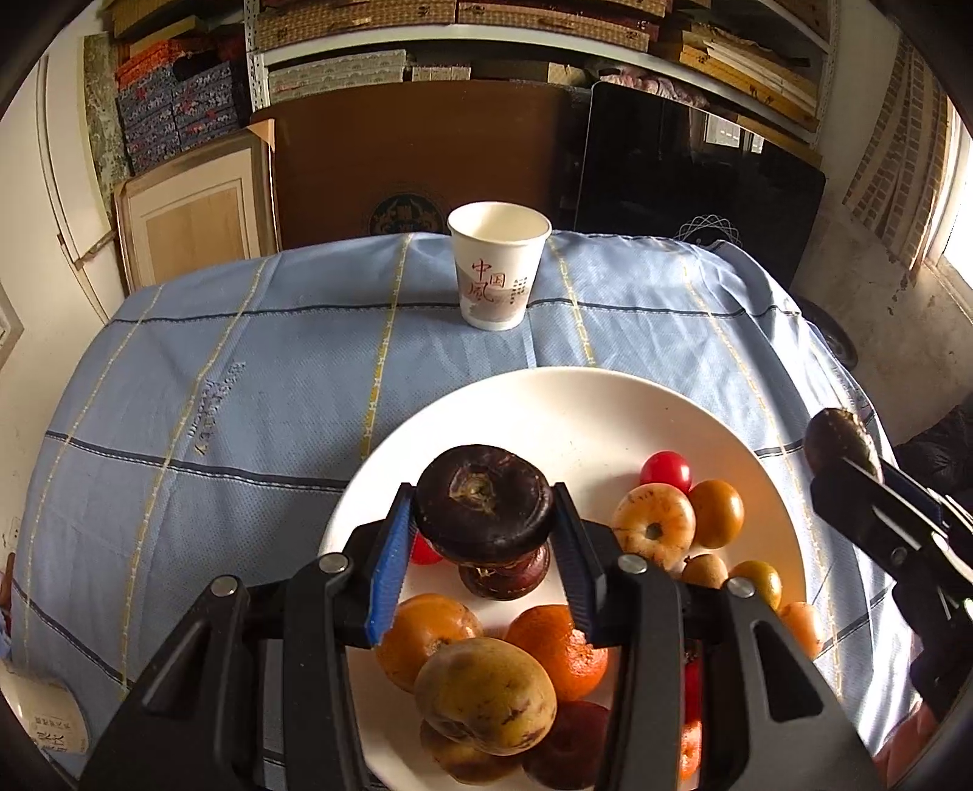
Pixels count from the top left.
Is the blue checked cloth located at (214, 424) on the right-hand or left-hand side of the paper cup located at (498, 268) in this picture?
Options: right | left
left
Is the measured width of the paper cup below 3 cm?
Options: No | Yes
No
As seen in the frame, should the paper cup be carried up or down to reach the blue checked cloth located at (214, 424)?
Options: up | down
down
